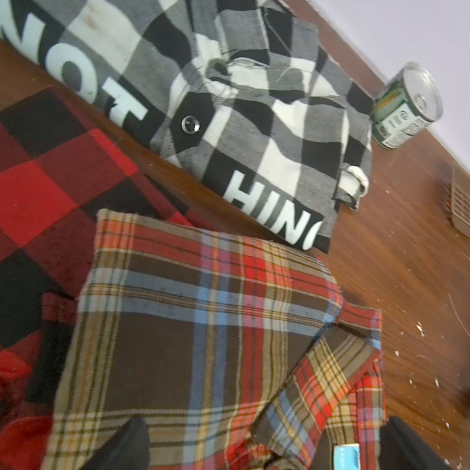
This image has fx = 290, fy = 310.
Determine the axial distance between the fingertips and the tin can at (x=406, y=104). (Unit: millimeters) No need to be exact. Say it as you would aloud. Three hundred one millimetres.
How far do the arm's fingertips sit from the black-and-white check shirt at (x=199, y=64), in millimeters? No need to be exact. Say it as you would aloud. Two hundred forty-three millimetres.
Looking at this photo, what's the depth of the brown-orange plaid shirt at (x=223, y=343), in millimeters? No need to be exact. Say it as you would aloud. One hundred seventy-three millimetres.
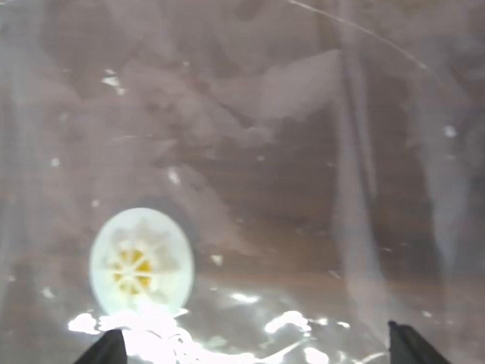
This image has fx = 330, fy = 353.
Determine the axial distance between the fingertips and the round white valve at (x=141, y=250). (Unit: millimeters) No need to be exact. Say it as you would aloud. Seventy-seven millimetres.
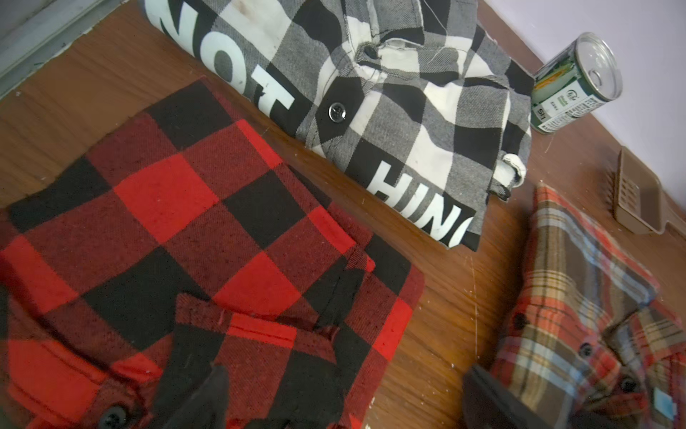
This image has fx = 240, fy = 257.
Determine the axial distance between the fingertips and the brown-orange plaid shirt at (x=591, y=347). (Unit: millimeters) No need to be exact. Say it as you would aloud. Seventy-six millimetres.
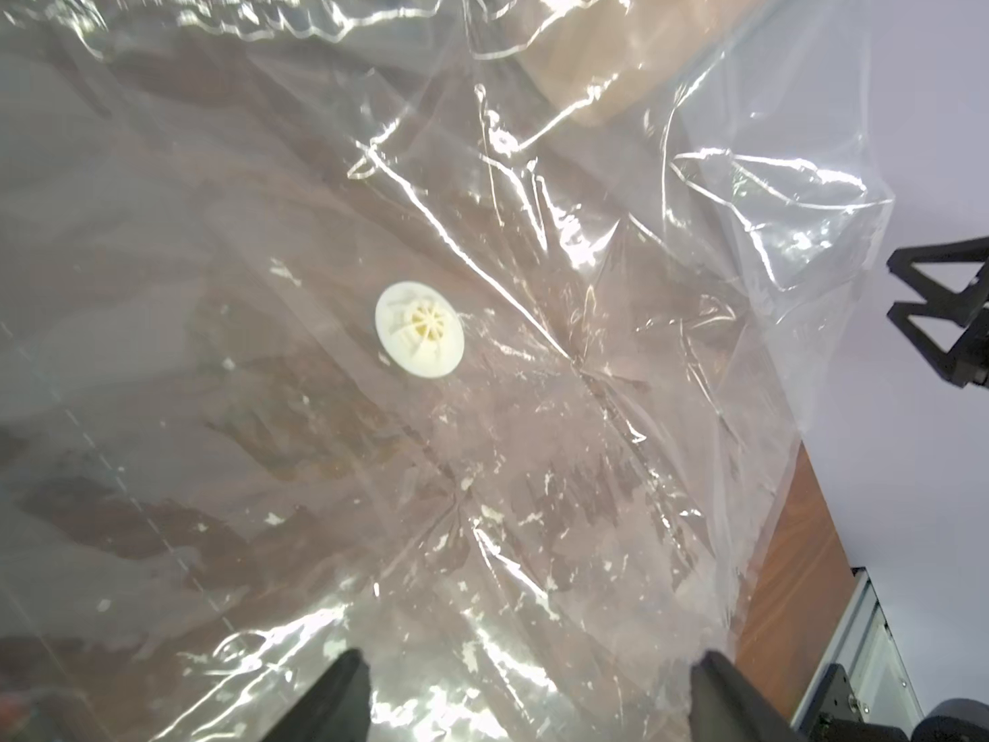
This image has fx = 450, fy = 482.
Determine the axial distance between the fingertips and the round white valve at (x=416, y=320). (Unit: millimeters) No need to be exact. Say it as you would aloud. One hundred seventy-five millimetres.
